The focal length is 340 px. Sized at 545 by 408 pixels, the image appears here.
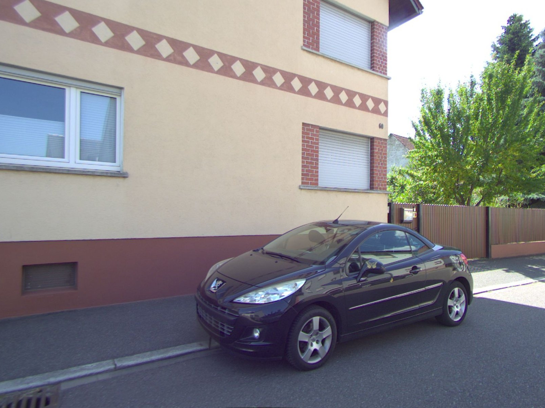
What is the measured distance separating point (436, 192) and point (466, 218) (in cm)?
231

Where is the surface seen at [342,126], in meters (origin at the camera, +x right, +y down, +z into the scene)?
(1.61, -1.71, 7.80)

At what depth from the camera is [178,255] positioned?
5546 mm

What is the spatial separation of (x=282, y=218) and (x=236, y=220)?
1.05 metres

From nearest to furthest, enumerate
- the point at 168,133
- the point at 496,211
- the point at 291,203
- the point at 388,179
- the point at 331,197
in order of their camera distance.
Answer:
the point at 168,133 → the point at 291,203 → the point at 331,197 → the point at 496,211 → the point at 388,179

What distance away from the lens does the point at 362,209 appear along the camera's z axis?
8133mm

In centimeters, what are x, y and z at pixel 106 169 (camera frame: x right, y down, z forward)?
(-255, -51, 508)

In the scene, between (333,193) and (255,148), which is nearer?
(255,148)

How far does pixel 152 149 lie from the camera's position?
210 inches

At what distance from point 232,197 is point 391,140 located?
33.5 m

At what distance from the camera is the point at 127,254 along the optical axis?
5089 millimetres

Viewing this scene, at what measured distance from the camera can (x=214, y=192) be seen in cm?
596

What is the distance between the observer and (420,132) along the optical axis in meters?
14.5

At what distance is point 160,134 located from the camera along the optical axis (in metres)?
5.40

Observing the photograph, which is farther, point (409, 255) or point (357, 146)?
point (357, 146)

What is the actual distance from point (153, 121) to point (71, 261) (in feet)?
7.82

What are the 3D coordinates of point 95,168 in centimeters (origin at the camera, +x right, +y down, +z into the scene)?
(-266, -51, 497)

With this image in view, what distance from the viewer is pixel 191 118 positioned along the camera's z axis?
18.8 feet

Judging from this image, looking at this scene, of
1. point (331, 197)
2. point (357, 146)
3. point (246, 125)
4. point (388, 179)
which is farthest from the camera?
point (388, 179)

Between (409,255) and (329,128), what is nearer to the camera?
(409,255)

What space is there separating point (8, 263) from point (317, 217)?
5.39m

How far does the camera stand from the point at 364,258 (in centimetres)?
368

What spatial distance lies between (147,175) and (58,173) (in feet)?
4.00
